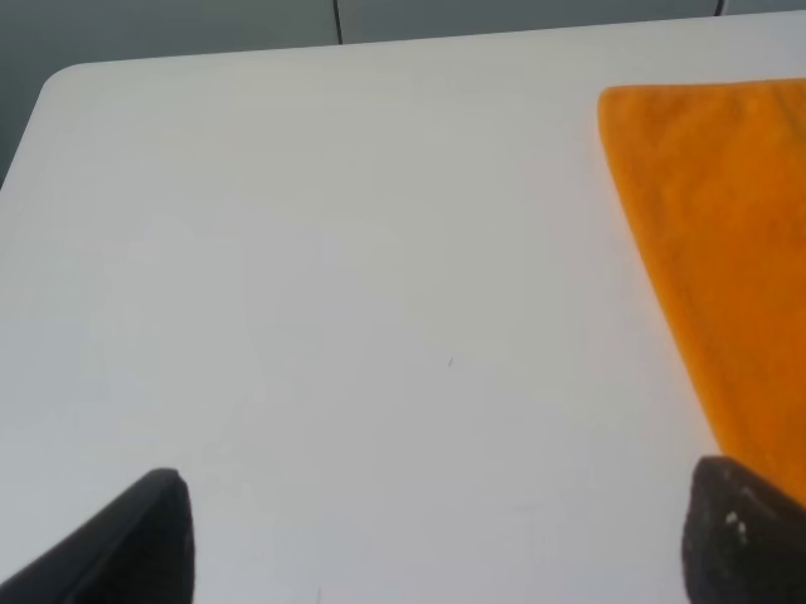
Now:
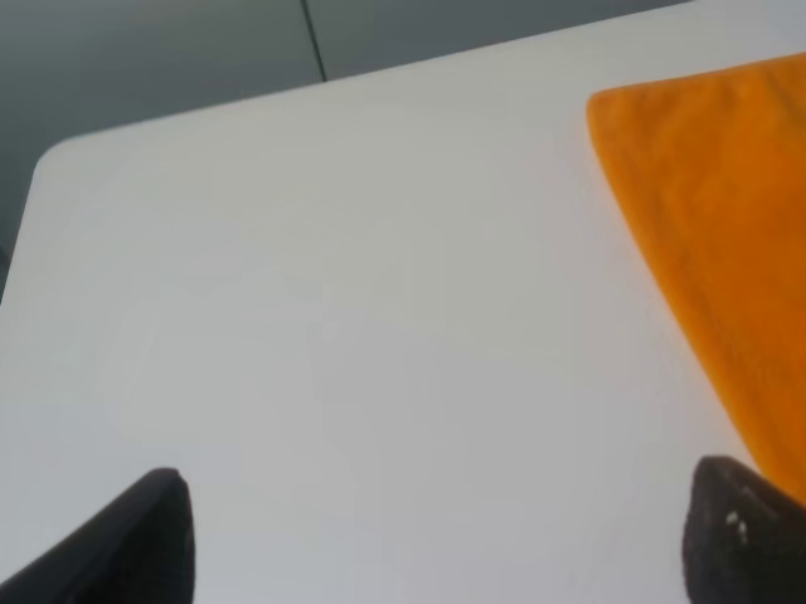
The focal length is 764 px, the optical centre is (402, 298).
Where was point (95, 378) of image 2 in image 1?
[78, 292]
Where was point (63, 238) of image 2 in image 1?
[61, 154]
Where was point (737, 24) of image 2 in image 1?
[752, 44]
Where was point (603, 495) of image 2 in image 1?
[572, 463]
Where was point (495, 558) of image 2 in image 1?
[460, 509]
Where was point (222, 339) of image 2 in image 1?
[212, 271]
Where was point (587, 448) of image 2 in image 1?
[562, 418]
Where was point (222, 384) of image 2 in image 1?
[207, 314]
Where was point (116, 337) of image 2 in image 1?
[104, 256]
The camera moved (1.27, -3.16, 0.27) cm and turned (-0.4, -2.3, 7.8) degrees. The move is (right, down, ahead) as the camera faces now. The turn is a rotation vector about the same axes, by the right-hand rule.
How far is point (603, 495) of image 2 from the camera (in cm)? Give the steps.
Match in image 1: (572, 463)
Lens distortion: small
With the camera's turn undone = (572, 463) rotated by (0.4, 2.3, -7.8) degrees = (625, 432)
Disparity in y = 432 - 495 = -63 px
Pixels from centre = 432 - 298 = 134 px
Depth = (focal length × move down - pixels from centre × move ahead) / disparity = (764 × (-3.16) - 134 × 0.27) / (-63) = (-2414.24 - 36.18) / (-63) = -2450.42 / (-63) = 38.9 cm
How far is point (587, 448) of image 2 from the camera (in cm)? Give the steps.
Match in image 1: (562, 418)
Lens distortion: small
With the camera's turn undone = (562, 418) rotated by (0.4, 2.3, -7.8) degrees = (609, 389)
Disparity in y = 389 - 448 = -59 px
Pixels from centre = 389 - 298 = 91 px
Depth = (focal length × move down - pixels from centre × move ahead) / disparity = (764 × (-3.16) - 91 × 0.27) / (-59) = (-2414.24 - 24.57) / (-59) = -2438.81 / (-59) = 41.3 cm
